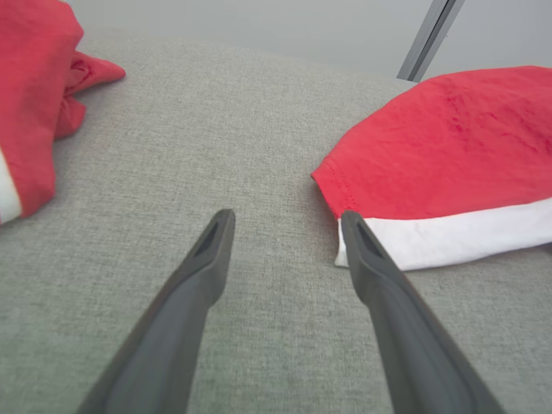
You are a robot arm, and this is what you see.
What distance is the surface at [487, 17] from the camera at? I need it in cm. 53.8 centimetres
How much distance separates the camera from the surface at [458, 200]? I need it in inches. 6.9 inches
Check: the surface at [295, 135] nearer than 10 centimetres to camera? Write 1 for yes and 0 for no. 0
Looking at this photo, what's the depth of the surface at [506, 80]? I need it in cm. 21.5 centimetres
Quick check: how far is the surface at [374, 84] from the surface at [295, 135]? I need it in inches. 6.1 inches
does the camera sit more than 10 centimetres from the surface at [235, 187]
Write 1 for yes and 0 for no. 1
